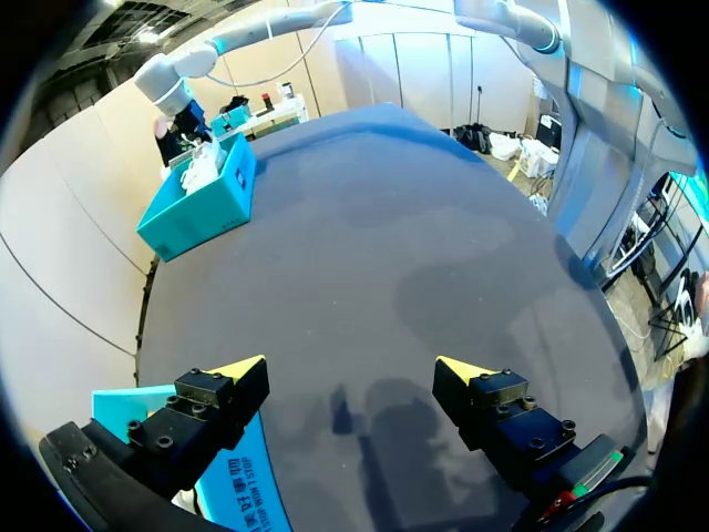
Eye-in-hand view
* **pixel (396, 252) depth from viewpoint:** 0.393 m
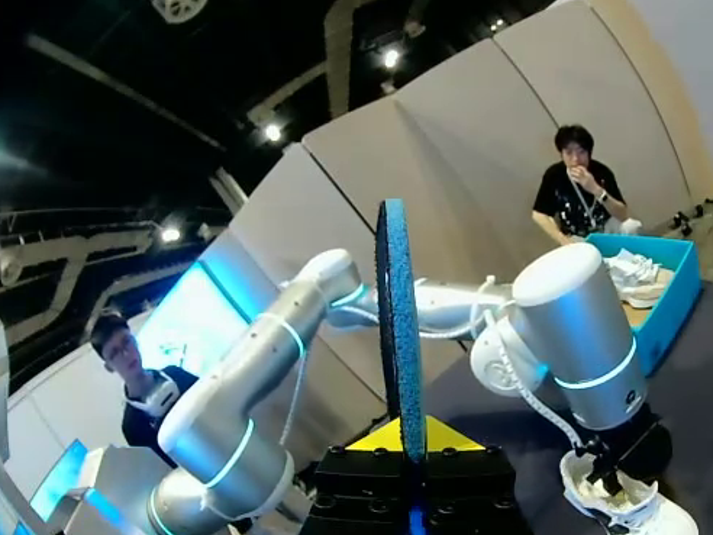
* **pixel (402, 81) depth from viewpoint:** 4.344 m
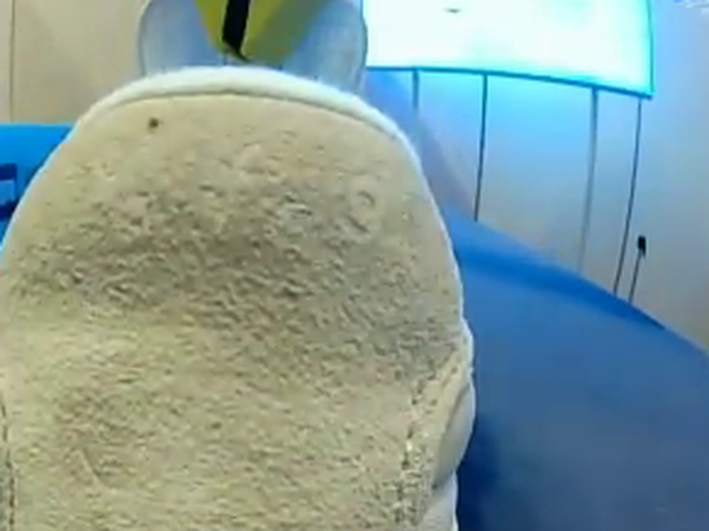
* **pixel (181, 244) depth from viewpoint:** 0.061 m
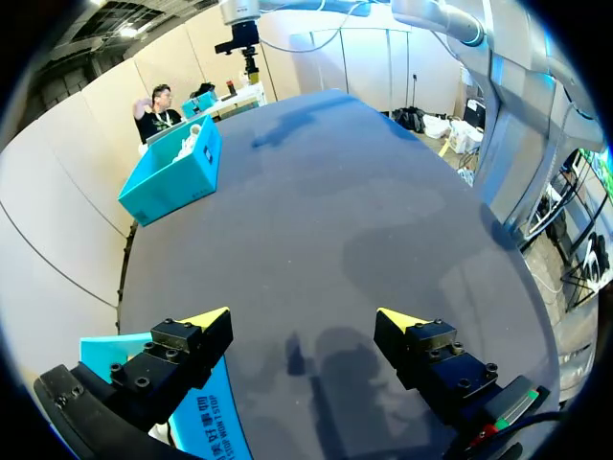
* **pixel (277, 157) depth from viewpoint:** 0.560 m
